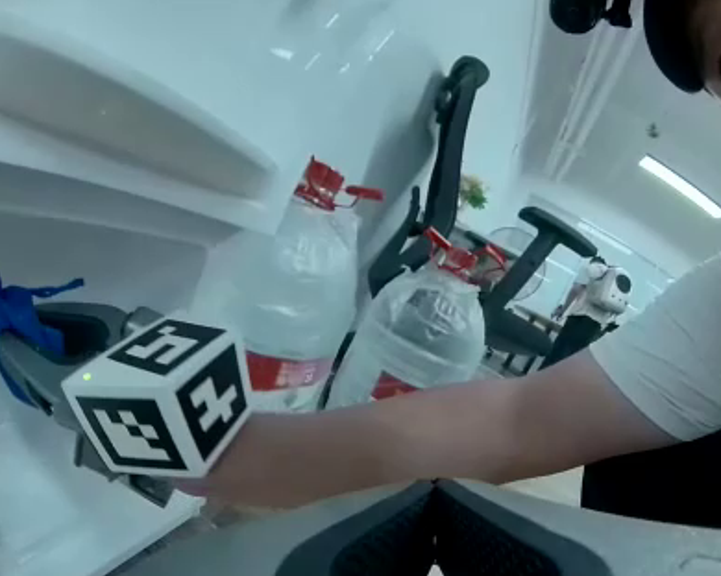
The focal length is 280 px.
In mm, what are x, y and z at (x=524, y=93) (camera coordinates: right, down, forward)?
(890, -1238, 1369)

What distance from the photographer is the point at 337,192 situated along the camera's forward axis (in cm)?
45.3

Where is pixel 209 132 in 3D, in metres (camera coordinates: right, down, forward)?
(-0.091, -0.092, 0.158)

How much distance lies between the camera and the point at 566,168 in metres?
2.13

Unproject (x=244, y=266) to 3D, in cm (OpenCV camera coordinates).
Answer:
(-14.5, -2.8, 35.9)

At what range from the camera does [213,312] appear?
12.11 inches

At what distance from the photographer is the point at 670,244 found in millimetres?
1838

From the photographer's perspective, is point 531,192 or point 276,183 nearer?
point 276,183

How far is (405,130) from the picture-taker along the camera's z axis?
79.1 cm

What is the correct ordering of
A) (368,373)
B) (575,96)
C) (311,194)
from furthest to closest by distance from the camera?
(575,96) → (368,373) → (311,194)

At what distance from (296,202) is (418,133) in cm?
63.1

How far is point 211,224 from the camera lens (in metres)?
0.27

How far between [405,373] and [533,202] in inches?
107.20

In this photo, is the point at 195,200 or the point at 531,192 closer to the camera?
the point at 195,200

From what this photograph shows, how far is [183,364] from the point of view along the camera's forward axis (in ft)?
0.43

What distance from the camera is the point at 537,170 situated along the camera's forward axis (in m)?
2.32

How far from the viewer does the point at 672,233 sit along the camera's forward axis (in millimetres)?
1749

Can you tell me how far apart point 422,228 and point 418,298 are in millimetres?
377

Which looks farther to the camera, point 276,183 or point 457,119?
point 457,119

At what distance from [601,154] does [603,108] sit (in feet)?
1.50

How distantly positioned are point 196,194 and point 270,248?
16.7cm

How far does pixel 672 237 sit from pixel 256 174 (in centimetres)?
358.8

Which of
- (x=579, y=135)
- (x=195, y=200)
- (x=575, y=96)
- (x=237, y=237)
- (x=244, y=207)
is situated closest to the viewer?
(x=195, y=200)
